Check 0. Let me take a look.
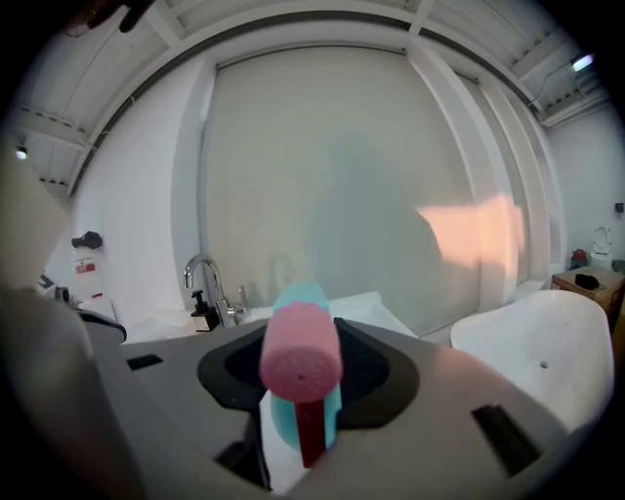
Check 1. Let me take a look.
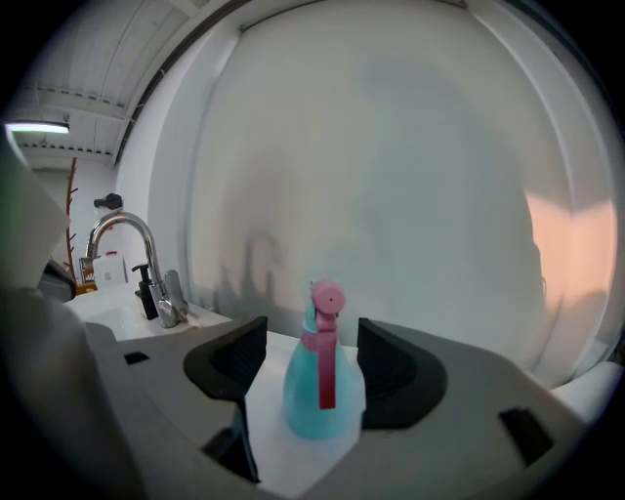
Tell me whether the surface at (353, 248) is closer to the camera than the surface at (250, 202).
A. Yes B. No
A.
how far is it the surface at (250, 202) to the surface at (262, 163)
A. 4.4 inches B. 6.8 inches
A.
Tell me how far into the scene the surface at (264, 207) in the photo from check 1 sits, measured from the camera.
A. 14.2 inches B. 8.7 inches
A.
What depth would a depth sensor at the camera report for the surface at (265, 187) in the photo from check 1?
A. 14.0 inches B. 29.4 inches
A.
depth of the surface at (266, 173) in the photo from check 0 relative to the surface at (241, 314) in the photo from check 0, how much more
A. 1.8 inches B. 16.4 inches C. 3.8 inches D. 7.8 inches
D.
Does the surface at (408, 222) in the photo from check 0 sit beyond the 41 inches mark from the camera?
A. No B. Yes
A.
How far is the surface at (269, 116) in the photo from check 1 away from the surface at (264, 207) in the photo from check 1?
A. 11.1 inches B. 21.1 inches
A.
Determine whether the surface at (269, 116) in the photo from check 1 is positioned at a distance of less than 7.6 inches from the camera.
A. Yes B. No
B.
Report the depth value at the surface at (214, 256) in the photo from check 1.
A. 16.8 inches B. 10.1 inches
A.
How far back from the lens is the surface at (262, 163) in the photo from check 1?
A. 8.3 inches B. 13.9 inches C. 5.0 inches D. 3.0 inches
B.
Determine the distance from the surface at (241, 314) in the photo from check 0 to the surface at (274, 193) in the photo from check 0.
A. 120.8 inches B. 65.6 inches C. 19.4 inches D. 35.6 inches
C.
